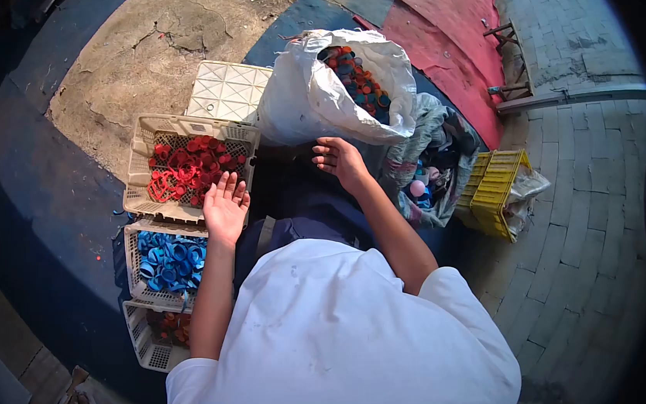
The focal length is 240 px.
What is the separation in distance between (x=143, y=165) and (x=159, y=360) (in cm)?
86.9

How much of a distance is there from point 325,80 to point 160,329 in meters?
1.17

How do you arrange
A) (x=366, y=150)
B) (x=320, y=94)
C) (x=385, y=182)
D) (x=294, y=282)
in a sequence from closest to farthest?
(x=294, y=282) → (x=320, y=94) → (x=385, y=182) → (x=366, y=150)

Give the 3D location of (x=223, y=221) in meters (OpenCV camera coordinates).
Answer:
(-0.210, 0.041, 0.473)

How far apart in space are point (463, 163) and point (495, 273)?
47.29 inches

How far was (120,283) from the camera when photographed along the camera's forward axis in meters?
1.14

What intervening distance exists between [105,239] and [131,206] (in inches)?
34.22

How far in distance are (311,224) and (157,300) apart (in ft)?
2.28

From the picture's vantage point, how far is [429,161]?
0.97 m

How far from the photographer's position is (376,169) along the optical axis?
0.85m

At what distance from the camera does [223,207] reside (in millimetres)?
486

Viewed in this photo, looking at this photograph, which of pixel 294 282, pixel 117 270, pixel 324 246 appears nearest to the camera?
pixel 294 282

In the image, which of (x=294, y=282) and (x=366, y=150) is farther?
(x=366, y=150)

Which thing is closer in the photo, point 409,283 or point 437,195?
point 409,283

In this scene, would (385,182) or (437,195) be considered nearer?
(385,182)

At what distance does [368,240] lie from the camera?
466 millimetres

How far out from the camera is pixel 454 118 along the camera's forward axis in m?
0.82

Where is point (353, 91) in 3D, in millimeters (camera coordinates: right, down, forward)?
(106, -362, 717)

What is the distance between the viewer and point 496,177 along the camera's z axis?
1.40 meters

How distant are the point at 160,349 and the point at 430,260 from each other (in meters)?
1.18

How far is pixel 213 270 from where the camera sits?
42.1 centimetres

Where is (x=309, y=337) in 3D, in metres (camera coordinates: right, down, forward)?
(-0.012, 0.143, 0.221)

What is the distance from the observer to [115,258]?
3.613ft
